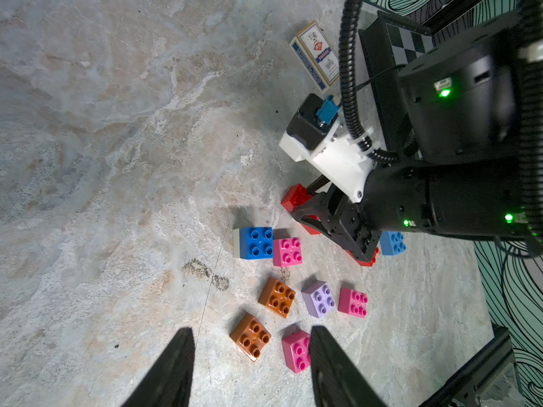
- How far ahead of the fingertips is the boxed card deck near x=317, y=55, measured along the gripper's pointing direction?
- 0.372 m
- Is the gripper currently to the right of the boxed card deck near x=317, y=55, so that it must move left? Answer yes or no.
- No
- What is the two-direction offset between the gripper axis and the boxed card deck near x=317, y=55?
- Right: 0.108 m, then up: 0.127 m
